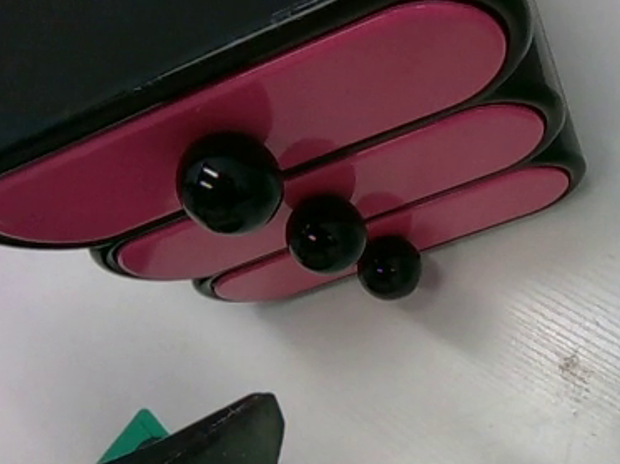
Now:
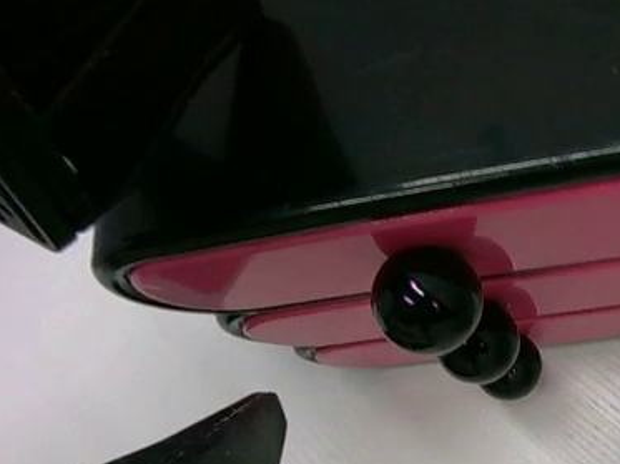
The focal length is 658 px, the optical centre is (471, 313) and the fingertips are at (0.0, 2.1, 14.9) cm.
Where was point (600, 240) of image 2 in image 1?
[383, 101]
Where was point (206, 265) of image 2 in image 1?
[32, 185]
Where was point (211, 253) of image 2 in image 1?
[26, 170]
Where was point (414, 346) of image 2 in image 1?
[226, 229]
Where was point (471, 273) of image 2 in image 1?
[265, 154]
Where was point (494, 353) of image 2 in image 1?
[341, 244]
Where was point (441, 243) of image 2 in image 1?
[228, 127]
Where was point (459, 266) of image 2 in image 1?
[249, 147]
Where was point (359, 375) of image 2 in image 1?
[272, 307]
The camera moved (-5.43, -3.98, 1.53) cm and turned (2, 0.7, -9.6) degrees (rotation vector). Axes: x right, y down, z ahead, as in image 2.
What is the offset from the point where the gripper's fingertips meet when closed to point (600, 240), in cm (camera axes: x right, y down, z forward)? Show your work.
Match in image 1: (383, 101)
Lens distortion: small
Corrected for the turn = (383, 101) rotated by (-2, -0.7, 9.6) degrees = (410, 114)
Parallax in x = 410 − 600 = -190 px
Pixels from centre = 410 − 471 = -61 px
Depth = (focal length × move right − pixels from centre × move ahead) ÷ parallax = (658 × (-5.43) − (-61) × 1.53) ÷ (-190) = (-3572.94 − (-93.33)) ÷ (-190) = -3479.61 ÷ (-190) = 18.3 cm
Right of the camera = (x − centre x) × depth ÷ focal length = (600 − 471) × 18.3 ÷ 658 = 3.6 cm
Down from the camera = (y − centre y) × depth ÷ focal length = (240 − 313) × 18.3 ÷ 658 = -2.0 cm
From the fingertips = (right, down, depth) − fingertips = (3.6, -2.0, 18.3) − (0.0, 2.1, 14.9) = (3.6, -4.1, 3.4) cm
Between the fingers? no
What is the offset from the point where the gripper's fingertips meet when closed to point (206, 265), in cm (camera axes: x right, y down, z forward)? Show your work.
Match in image 1: (32, 185)
Lens distortion: small
Corrected for the turn = (32, 185) rotated by (-2, -0.7, 9.6) degrees = (50, 136)
Parallax in x = 50 − 206 = -156 px
Pixels from centre = 50 − 471 = -421 px
Depth = (focal length × move right − pixels from centre × move ahead) ÷ parallax = (658 × (-5.43) − (-421) × 1.53) ÷ (-156) = (-3572.94 − (-644.13)) ÷ (-156) = -2928.81 ÷ (-156) = 18.8 cm
Right of the camera = (x − centre x) × depth ÷ focal length = (206 − 471) × 18.8 ÷ 658 = -7.6 cm
Down from the camera = (y − centre y) × depth ÷ focal length = (265 − 313) × 18.8 ÷ 658 = -1.4 cm
From the fingertips = (right, down, depth) − fingertips = (-7.6, -1.4, 18.8) − (0.0, 2.1, 14.9) = (-7.6, -3.5, 3.9) cm
Between the fingers? no
